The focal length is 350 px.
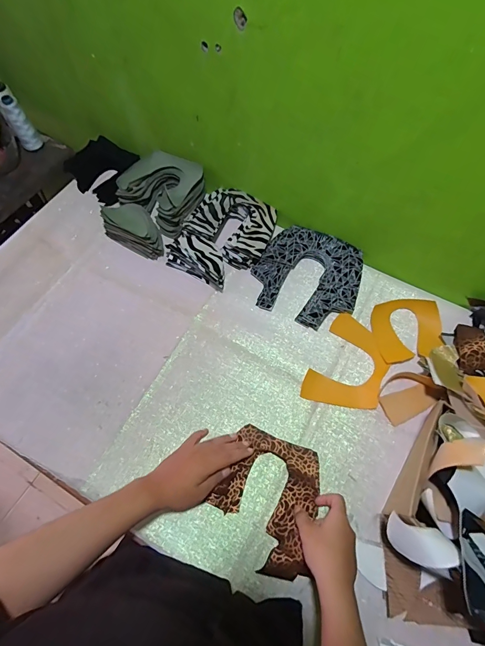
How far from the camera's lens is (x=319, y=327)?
638 millimetres

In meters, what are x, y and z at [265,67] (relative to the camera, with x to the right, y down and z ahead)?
(0.033, -0.365, 0.509)

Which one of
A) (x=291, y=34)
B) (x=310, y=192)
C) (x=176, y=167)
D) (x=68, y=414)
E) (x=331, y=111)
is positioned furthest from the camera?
(x=176, y=167)

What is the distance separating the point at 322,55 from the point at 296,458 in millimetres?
549

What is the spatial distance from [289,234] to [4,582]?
2.112ft

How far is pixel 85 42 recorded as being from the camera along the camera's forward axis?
0.657m

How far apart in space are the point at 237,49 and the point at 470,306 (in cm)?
56.6

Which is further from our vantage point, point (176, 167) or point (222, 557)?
point (176, 167)

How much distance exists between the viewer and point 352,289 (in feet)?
2.145

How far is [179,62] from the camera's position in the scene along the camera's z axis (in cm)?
57.3

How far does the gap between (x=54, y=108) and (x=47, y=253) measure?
1.428 feet

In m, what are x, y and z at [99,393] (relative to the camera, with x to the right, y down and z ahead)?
(-0.239, 0.119, 0.596)

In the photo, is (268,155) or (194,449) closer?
(194,449)

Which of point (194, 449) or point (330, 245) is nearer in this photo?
point (194, 449)

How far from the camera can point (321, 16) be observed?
1.380 feet

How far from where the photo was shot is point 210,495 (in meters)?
0.511

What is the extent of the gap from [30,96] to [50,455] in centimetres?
89.2

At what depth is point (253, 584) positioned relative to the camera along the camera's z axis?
1.568 feet

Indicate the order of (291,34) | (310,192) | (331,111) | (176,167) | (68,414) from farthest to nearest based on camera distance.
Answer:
(176,167) → (310,192) → (68,414) → (331,111) → (291,34)

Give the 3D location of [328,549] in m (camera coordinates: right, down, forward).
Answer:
(0.102, 0.269, 0.418)

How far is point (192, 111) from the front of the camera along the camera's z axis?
0.631 meters

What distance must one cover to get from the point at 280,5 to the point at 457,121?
0.257m

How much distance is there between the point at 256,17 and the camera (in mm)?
461
